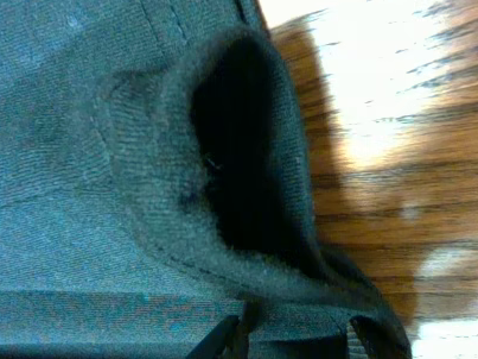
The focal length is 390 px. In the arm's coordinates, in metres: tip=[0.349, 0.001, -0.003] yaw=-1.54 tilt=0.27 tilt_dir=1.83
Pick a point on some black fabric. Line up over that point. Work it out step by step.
Black fabric: at (116, 207)
Spot straight below the gripper: (298, 329)
Error right in the image: about -0.045 m
Error up in the image: about 0.029 m
Image right, in the arm's axes = (cos(yaw), sin(yaw)) = (cos(-1.54), sin(-1.54)) = (0.031, -1.000)
Image up, in the arm's axes = (-sin(yaw), cos(yaw)) = (1.000, 0.031)
Move = error right * image right + error up * image up = -0.045 * (0.031, -1.000) + 0.029 * (1.000, 0.031) = (0.028, 0.046) m
New position = tip + move = (0.349, 0.001) + (0.028, 0.046) = (0.377, 0.047) m
Distance to move = sqrt(0.028^2 + 0.046^2) = 0.054 m
Lined up to begin with (within 0.02 m)? 0.054 >= 0.02, so no
